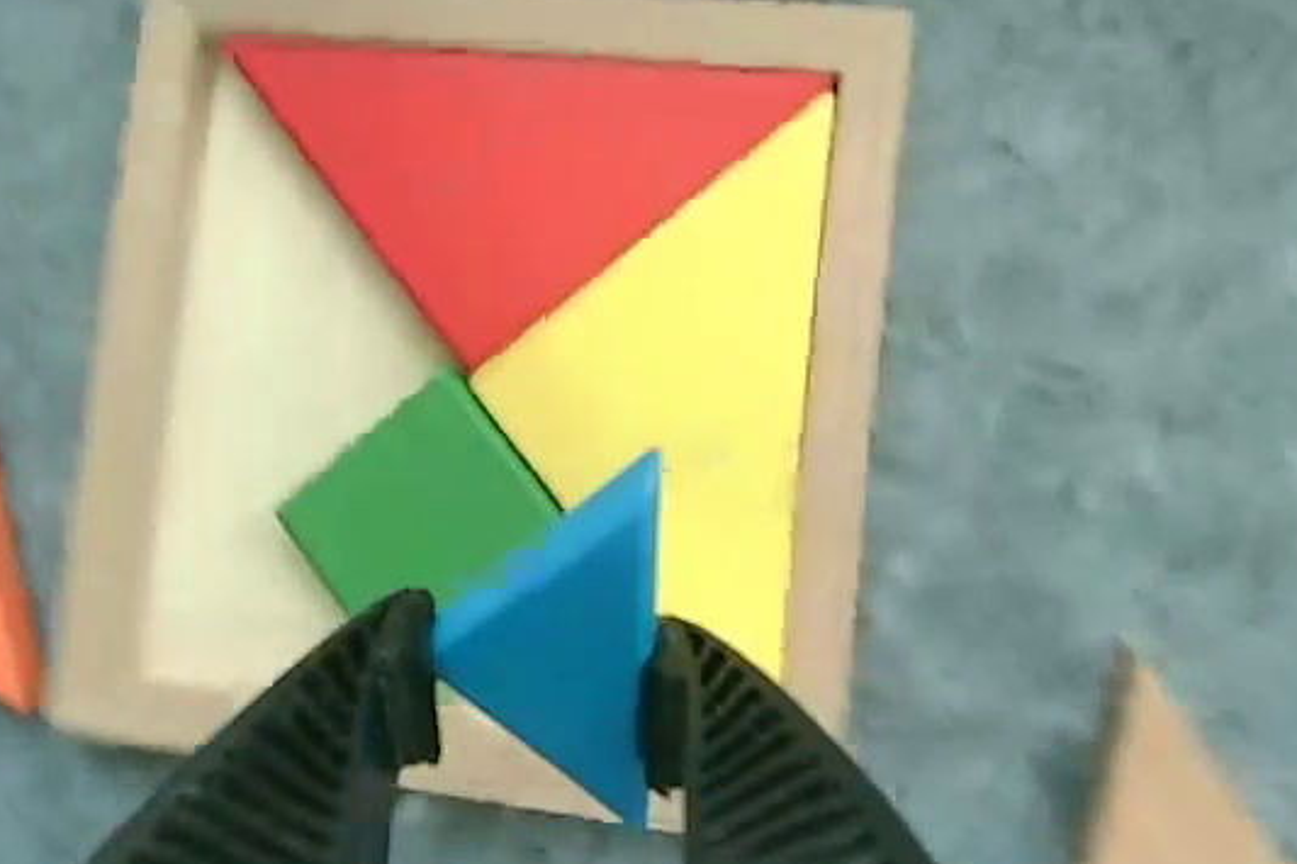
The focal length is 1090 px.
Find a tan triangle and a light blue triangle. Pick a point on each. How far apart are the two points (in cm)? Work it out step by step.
Tan triangle: at (1191, 826), depth ≈ 14.1 cm
Light blue triangle: at (558, 592), depth ≈ 11.3 cm
Offset across the image ≈ 8.7 cm
Depth offset = 14.1 − 11.3 = 2.8 cm
Straight-line distance = √(offset across the image² + depth offset²) = √(8.7² + 2.8²) = 9.1 cm
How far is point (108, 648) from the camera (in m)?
0.17
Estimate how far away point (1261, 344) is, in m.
0.15
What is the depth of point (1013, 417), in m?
0.16
